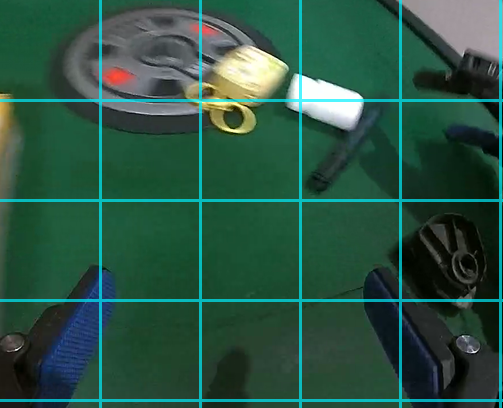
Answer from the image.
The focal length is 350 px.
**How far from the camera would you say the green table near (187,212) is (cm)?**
22.4

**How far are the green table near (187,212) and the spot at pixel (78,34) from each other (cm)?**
26.0

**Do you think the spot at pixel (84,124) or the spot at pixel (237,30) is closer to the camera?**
spot at pixel (84,124)

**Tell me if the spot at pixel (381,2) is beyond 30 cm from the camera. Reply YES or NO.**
YES.

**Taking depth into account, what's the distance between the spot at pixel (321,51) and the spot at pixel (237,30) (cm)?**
10.0

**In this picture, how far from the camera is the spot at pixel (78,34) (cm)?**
32.2

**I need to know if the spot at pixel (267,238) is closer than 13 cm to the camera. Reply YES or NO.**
NO.

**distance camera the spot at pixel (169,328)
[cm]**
18.0

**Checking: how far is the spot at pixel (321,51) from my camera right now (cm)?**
37.8

